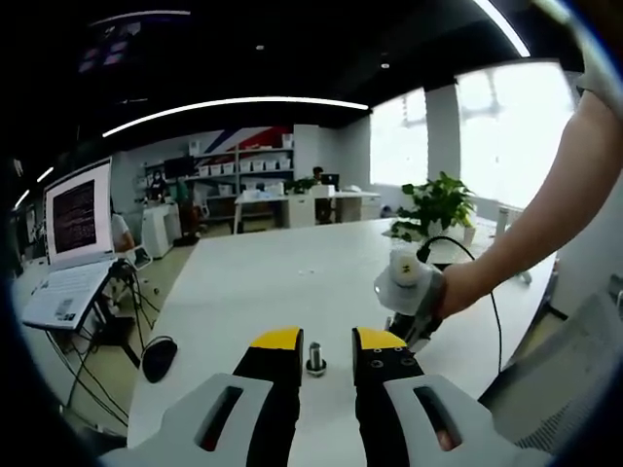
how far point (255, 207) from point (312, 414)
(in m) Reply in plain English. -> My estimate is 5.01 m.
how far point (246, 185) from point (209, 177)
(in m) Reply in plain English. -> My estimate is 1.05 m.
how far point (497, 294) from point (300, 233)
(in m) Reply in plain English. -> My estimate is 0.97 m.
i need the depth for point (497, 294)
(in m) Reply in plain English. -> Close to 0.46 m.
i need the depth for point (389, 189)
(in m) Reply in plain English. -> 3.78 m or so.
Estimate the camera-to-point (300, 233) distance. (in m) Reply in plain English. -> Its depth is about 1.13 m.
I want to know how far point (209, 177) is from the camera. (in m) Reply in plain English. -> About 4.61 m from the camera.
